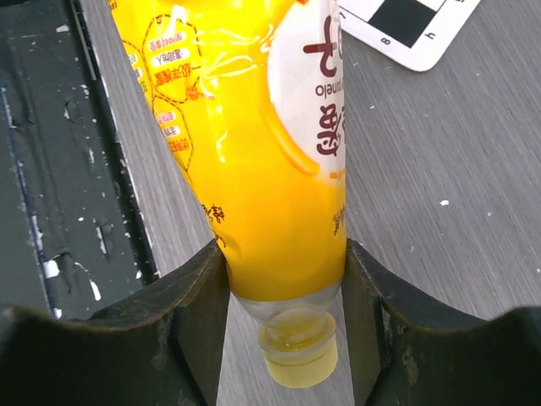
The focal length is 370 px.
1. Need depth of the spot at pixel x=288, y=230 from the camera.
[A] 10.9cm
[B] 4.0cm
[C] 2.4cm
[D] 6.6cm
[A] 10.9cm
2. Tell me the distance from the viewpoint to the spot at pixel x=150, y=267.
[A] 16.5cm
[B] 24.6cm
[B] 24.6cm
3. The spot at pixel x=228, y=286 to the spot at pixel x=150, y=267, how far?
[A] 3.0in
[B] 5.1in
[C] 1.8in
[B] 5.1in
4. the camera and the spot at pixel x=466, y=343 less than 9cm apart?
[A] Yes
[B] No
[A] Yes
